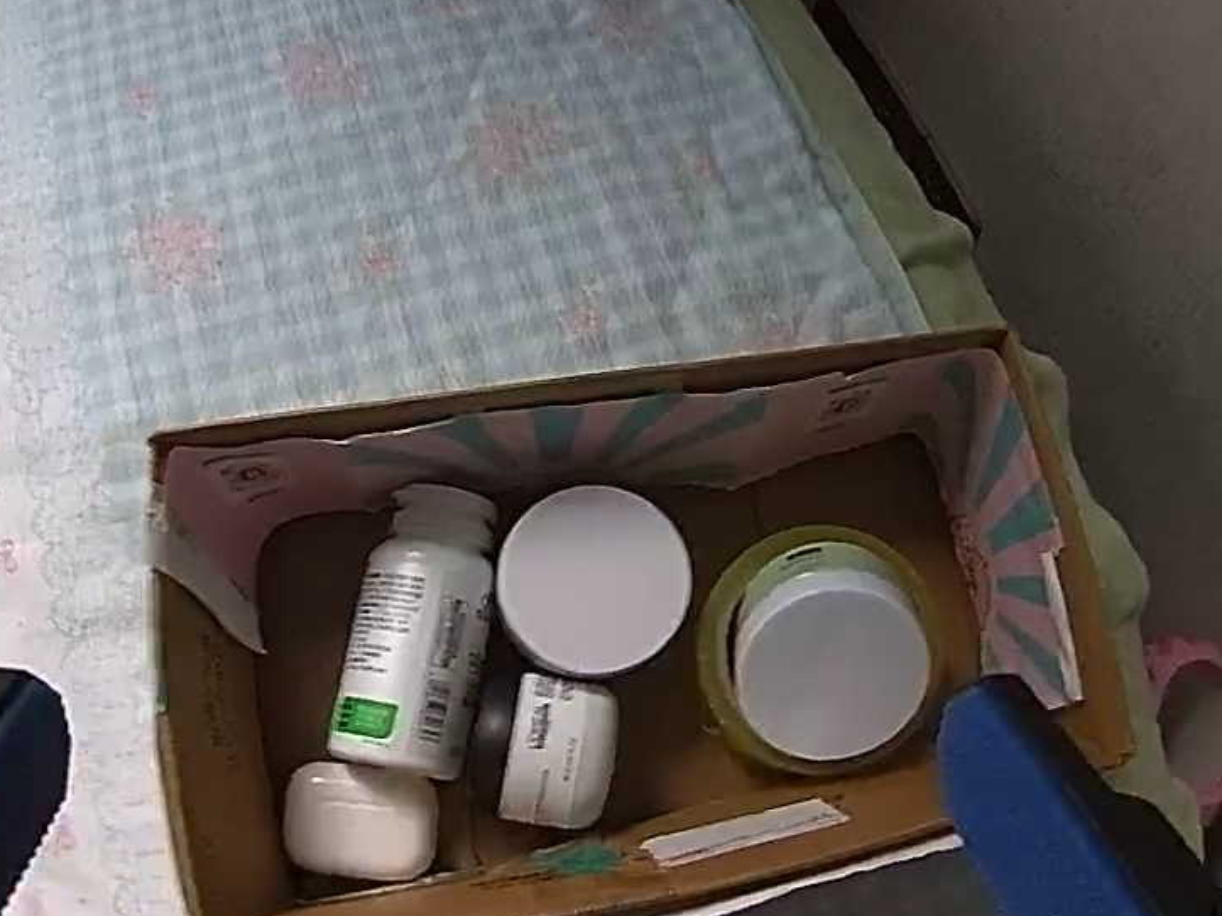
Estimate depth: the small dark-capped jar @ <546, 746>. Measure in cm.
34.3 cm
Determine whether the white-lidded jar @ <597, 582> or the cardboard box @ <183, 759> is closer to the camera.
the cardboard box
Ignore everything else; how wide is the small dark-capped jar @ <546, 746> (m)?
0.050 m
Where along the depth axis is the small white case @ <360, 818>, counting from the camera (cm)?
36.0 cm
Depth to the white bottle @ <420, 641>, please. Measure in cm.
36.1 cm
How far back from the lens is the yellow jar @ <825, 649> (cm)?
33.4 cm
